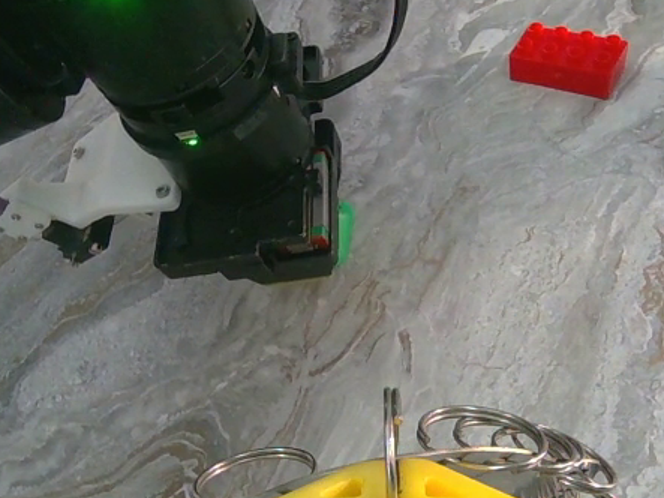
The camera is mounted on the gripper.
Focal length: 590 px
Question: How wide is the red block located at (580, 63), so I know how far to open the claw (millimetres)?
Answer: Approximately 35 mm

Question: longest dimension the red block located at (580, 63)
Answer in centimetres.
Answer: Approximately 6.5 cm

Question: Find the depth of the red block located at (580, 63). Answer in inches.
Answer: Approximately 13.7 in

